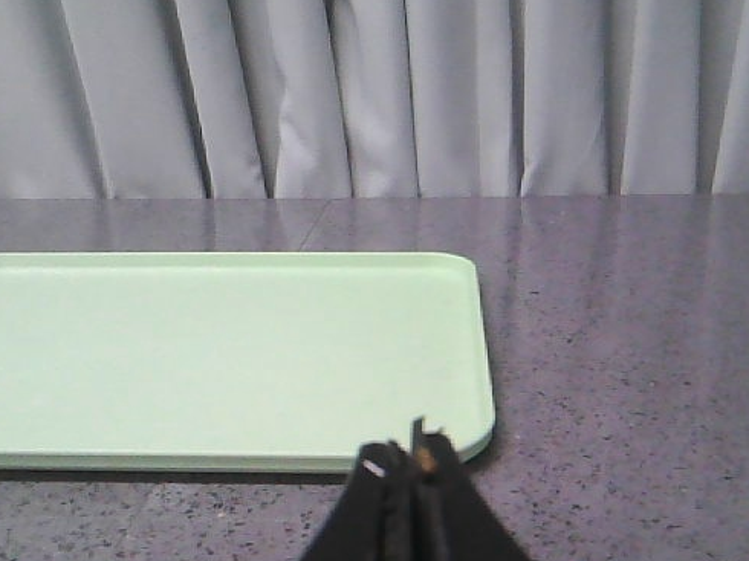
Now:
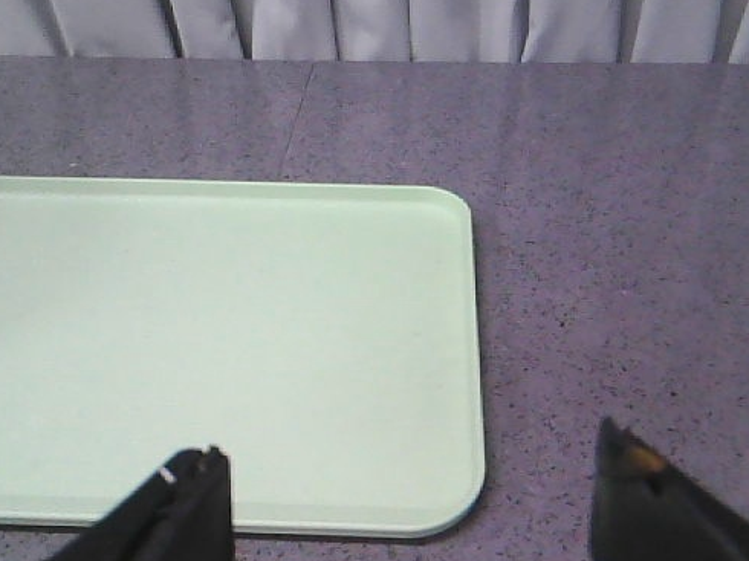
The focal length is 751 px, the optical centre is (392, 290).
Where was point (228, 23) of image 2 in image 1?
[255, 167]
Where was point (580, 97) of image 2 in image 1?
[575, 212]
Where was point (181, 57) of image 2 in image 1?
[210, 197]
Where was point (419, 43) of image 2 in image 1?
[425, 178]
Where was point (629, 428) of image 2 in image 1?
[643, 405]
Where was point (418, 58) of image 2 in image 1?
[425, 194]
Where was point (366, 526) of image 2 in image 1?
hidden
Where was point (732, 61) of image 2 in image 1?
[715, 191]
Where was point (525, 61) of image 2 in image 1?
[523, 193]
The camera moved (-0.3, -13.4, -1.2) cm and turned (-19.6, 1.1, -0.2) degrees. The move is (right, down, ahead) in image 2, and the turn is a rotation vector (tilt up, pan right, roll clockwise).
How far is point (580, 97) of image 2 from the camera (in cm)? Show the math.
In image 1: (575, 212)
Lens distortion: small
Corrected for the turn = (575, 212) rotated by (19.6, -1.1, 0.2) degrees = (578, -67)
Disparity in y = -67 - 97 = -164 px
Pixels from centre = -67 - 290 = -357 px
Depth = (focal length * move down - pixels from centre * move ahead) / disparity = (751 * (-13.4) - (-357) * (-1.2)) / (-164) = (-10063.4 - 428.4) / (-164) = -10491.8 / (-164) = 64.0 cm
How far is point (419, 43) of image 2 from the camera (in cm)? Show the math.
In image 1: (425, 178)
Lens distortion: small
Corrected for the turn = (425, 178) rotated by (19.6, -1.1, 0.2) degrees = (414, -110)
Disparity in y = -110 - 43 = -153 px
Pixels from centre = -110 - 290 = -400 px
Depth = (focal length * move down - pixels from centre * move ahead) / disparity = (751 * (-13.4) - (-400) * (-1.2)) / (-153) = (-10063.4 - 480) / (-153) = -10543.4 / (-153) = 68.9 cm
